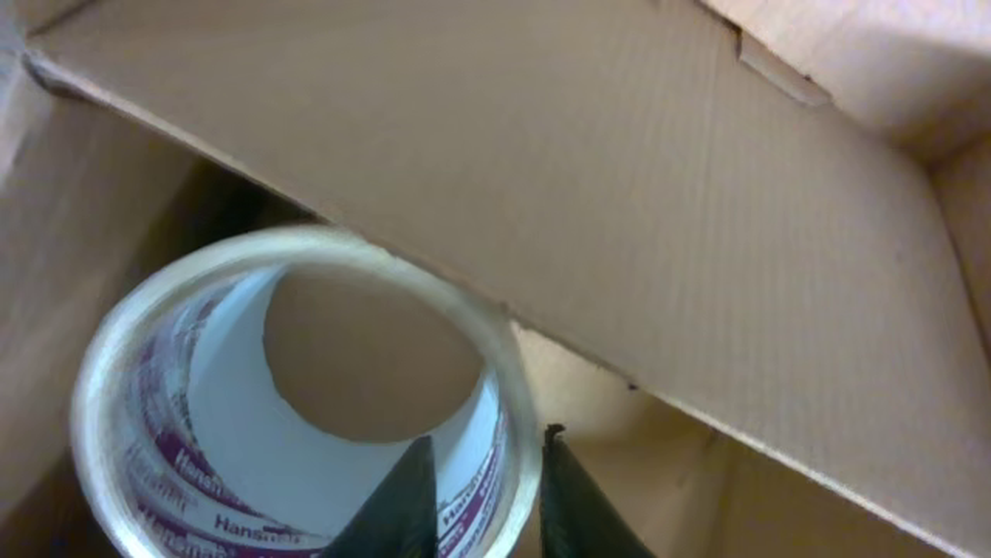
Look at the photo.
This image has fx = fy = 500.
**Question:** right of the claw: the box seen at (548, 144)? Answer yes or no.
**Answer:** Yes

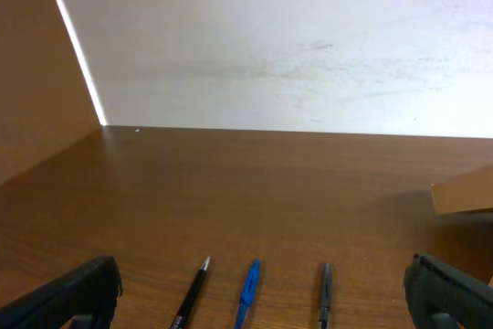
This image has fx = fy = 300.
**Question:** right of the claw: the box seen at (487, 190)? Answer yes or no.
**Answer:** Yes

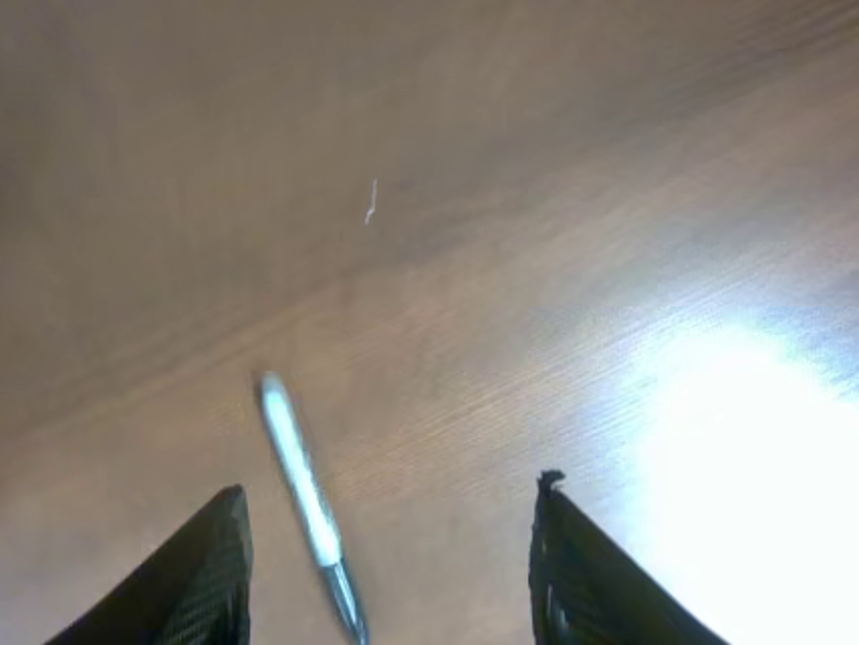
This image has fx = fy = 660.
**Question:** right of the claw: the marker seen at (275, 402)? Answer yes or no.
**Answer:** No

